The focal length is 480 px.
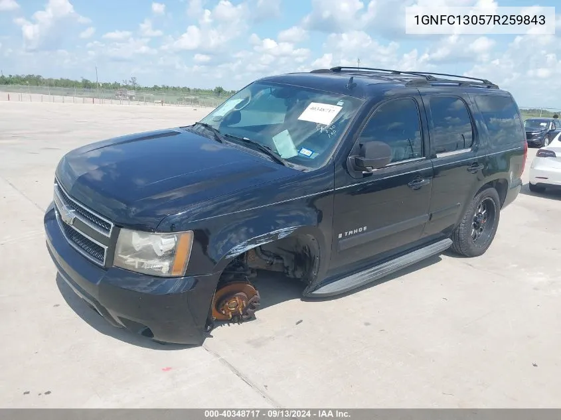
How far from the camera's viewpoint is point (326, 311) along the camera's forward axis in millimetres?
4047

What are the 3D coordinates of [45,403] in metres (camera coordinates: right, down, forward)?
(-1.37, 1.12, 2.76)

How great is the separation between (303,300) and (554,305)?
2405 millimetres

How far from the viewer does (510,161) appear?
5746 mm

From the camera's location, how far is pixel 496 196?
5.73 m

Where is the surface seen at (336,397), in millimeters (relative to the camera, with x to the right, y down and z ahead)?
(350, 1174, 2980)

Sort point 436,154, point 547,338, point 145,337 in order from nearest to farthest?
1. point 145,337
2. point 547,338
3. point 436,154

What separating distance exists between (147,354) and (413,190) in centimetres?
266

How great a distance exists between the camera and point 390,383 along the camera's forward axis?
3.16 metres

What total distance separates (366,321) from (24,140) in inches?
493

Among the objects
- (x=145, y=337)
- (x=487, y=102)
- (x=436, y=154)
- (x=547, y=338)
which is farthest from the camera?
(x=487, y=102)

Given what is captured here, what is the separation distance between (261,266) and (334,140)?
3.81ft

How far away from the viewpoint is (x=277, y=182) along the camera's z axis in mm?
3346

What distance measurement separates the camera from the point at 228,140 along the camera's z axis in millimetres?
4113

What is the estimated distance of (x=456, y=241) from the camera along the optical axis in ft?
17.8

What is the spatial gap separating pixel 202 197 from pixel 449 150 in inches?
112

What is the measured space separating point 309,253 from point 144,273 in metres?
1.31

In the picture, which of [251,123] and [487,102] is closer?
[251,123]

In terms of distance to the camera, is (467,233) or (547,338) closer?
(547,338)

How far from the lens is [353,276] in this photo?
162 inches

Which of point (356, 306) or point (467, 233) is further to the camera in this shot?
point (467, 233)

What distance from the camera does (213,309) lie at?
3.53 m

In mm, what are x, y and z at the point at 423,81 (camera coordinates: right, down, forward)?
(1427, -1288, 4750)
